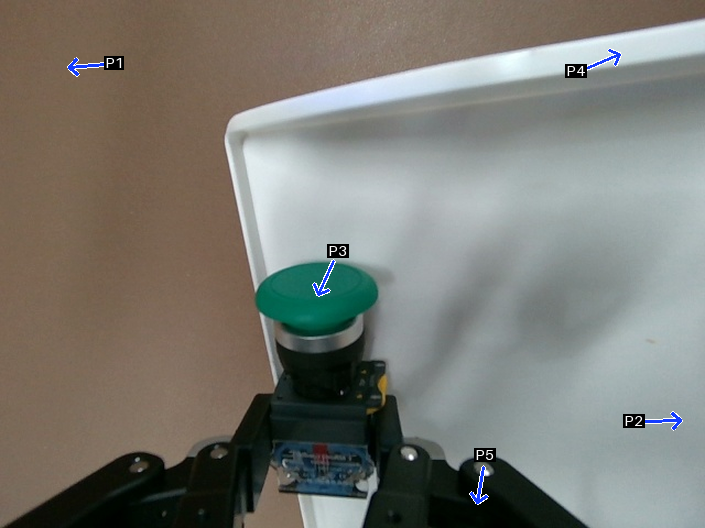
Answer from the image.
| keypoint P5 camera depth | 10.1 cm. |
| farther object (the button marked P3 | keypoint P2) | Keypoint P2. |
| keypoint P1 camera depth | 22.0 cm. |
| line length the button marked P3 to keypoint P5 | 6.8 cm. |
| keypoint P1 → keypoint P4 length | 24.9 cm. |
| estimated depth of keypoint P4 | 10.3 cm. |
